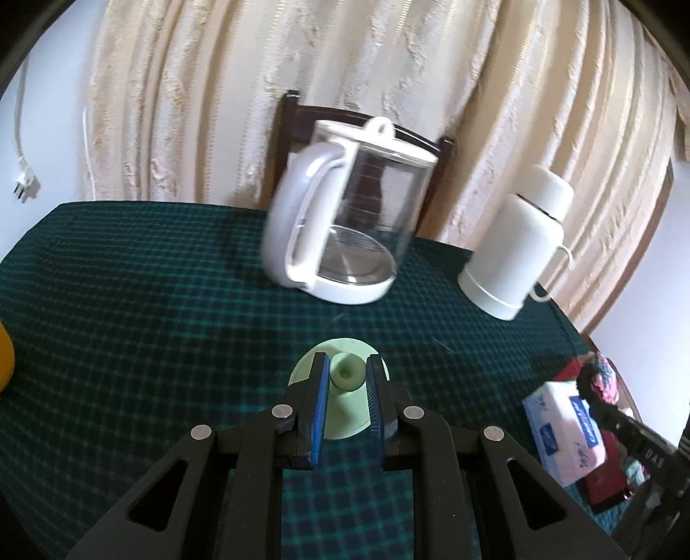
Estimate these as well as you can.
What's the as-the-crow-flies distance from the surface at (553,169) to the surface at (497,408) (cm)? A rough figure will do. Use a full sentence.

The direct distance between the surface at (553,169) and the surface at (497,408) works out to 75 centimetres.

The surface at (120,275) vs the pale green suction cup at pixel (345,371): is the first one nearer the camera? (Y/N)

N

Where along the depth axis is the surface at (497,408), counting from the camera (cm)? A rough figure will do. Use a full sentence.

Relative to the camera, the surface at (497,408) sits at a depth of 24 centimetres.

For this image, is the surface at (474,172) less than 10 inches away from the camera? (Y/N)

N

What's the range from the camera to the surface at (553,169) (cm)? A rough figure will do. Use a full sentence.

In this image, the depth of the surface at (553,169) is roughly 55 centimetres.

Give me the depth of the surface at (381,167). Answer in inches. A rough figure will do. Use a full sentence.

The camera sees the surface at (381,167) at a depth of 9 inches.

